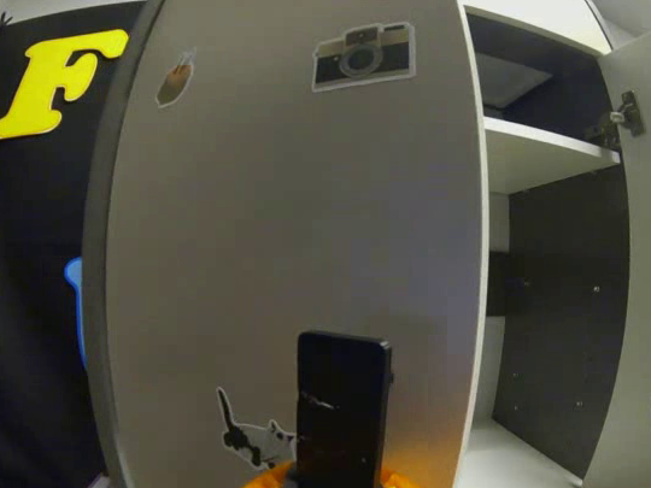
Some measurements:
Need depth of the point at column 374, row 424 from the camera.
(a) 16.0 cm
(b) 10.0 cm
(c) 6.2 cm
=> b
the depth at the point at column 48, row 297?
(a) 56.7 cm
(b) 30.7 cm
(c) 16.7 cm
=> a
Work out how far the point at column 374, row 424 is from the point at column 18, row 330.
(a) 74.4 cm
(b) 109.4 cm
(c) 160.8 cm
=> a
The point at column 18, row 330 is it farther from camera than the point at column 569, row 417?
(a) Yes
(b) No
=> a
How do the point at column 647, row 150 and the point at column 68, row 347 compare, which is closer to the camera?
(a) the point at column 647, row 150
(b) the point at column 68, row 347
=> a
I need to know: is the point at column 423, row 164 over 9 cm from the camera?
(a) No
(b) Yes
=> b
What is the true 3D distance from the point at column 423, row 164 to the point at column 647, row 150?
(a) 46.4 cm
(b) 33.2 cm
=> b
